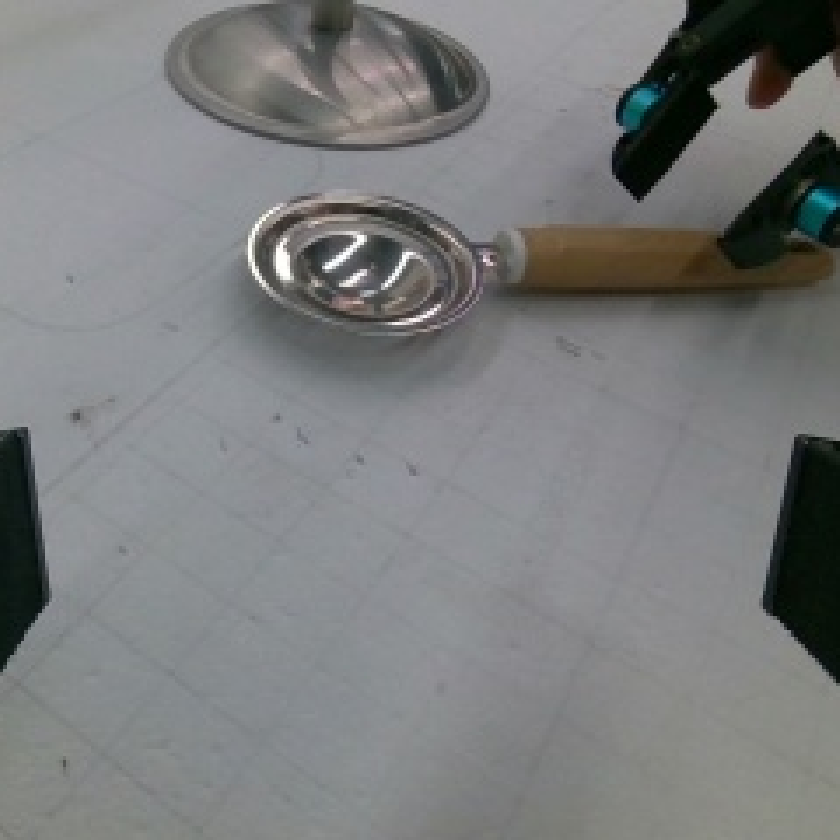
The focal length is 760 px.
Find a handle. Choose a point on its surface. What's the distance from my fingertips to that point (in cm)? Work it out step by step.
Where the fingertips would meet: at (394, 470), depth ≈ 11.4 cm
Handle: at (558, 257), depth ≈ 24.0 cm
Ahead = object depth - fingertip depth = 24.0 - 11.4 = 12.6 cm
Right of the fingertips ≈ 6.3 cm
Down from the fingertips ≈ -5.9 cm
Total distance = √(ahead² + right² + down²) = √(12.6² + 6.3² + (-5.9)²) = 15.3 cm
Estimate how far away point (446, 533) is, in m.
0.18
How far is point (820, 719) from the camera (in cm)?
16.2
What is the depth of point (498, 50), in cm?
38.8
